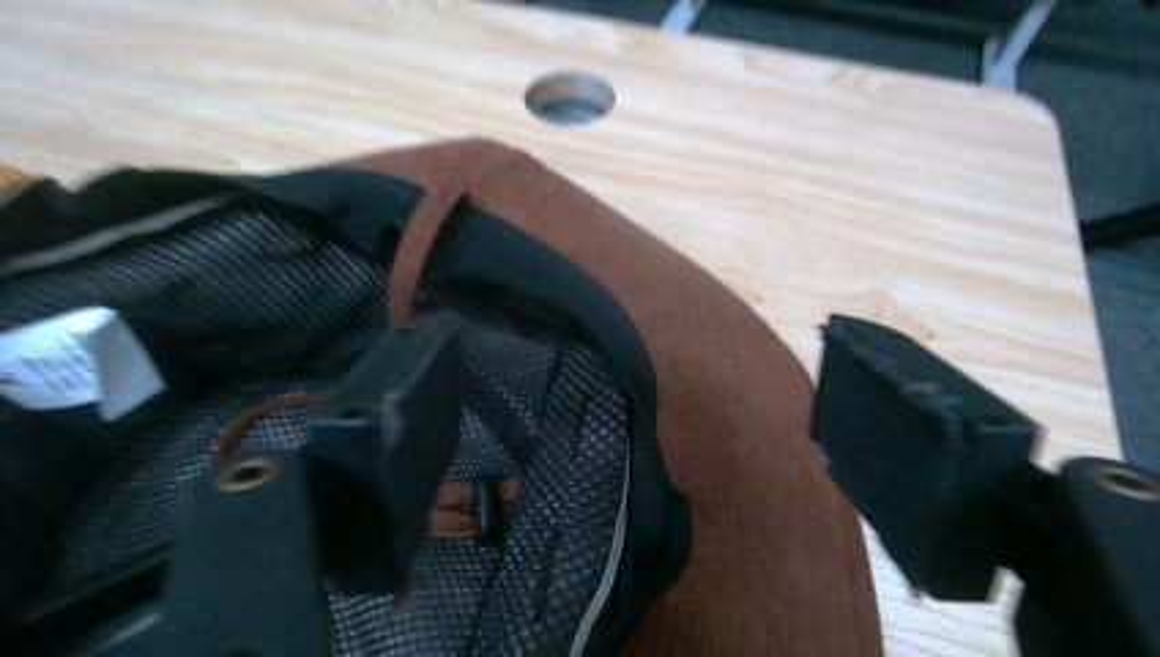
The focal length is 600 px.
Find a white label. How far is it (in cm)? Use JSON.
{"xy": [67, 359], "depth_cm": 14.7}
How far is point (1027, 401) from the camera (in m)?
0.21
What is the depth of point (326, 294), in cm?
19.0
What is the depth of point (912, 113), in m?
0.32
